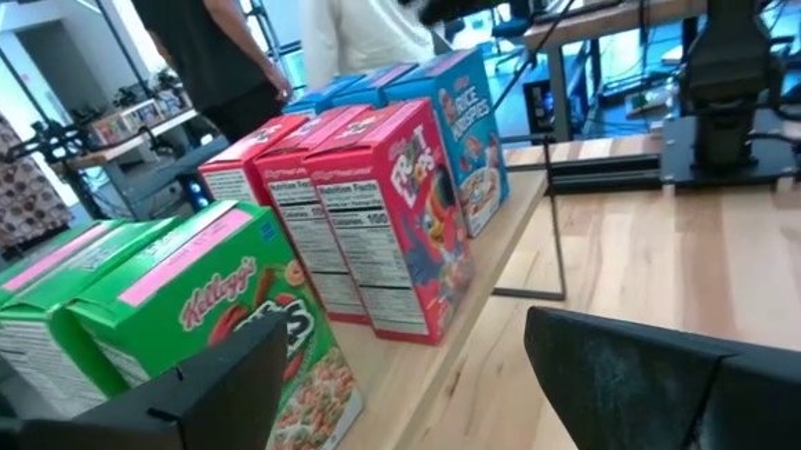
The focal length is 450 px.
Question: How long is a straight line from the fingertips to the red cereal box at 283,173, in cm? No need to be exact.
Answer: Around 16 cm to the red cereal box at 283,173.

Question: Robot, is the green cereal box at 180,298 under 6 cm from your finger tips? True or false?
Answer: False.

